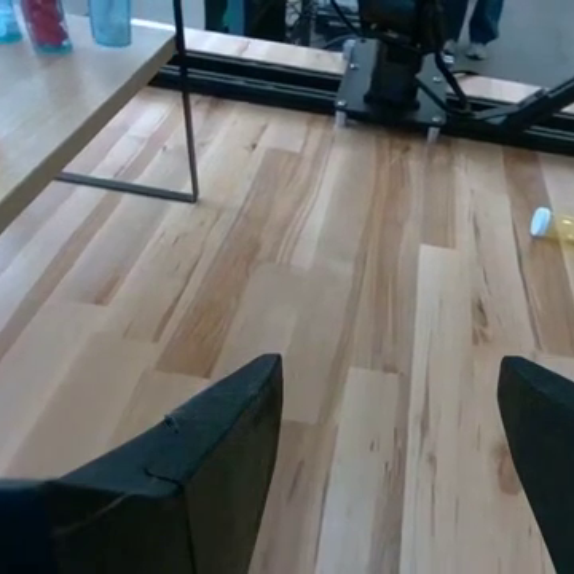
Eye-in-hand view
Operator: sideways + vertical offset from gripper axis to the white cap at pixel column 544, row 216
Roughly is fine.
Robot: Right: 16 centimeters, down: 4 centimeters
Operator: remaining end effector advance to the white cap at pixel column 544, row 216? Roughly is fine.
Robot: 37 centimeters
